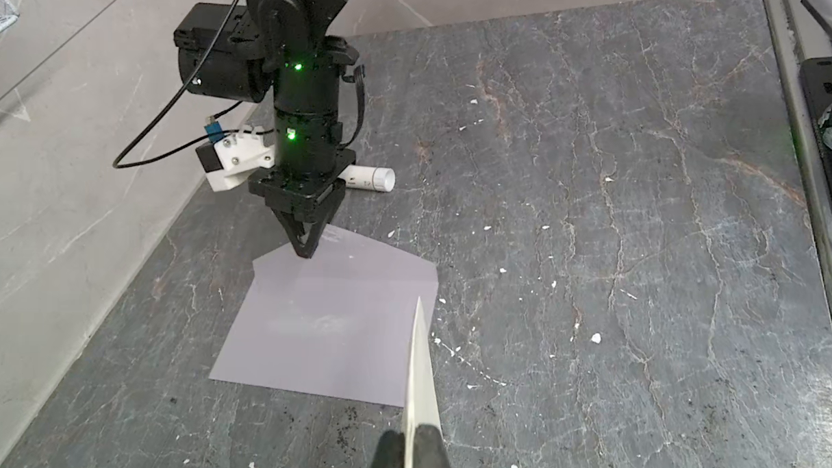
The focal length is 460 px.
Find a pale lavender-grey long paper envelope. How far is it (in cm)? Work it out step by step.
Location: (326, 315)
Edge pixels: (306, 392), (354, 233)
Size in the image = sqrt((354 - 306)**2 + (392 - 233)**2) = 166 px
True size ~ 16.2 cm
Distance from the camera = focal length * true size / size in the image = 460 * 16.2 / 166 = 44.9 cm
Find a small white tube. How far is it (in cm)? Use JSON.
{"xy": [367, 178], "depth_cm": 53.4}
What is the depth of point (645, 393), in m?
0.33
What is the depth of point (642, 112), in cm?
49.3
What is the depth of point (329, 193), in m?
0.42
